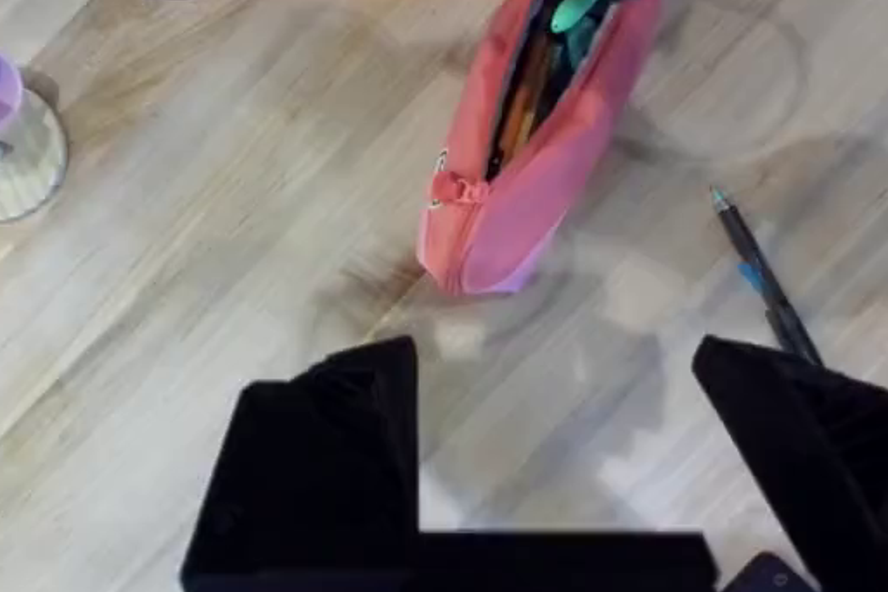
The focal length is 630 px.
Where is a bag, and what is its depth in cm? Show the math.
Location: (539, 148)
Edge pixels: (460, 98), (595, 160)
Apparent size = sqrt((595 - 460)**2 + (160 - 98)**2) = 149 px
True size ~ 8.6 cm
Distance from the camera = focal length * true size / apparent size = 630 * 8.6 / 149 = 36.4 cm
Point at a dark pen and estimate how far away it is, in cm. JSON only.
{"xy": [757, 276], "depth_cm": 41.9}
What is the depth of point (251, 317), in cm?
44.5
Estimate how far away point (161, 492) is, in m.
0.444
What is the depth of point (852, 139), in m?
0.423
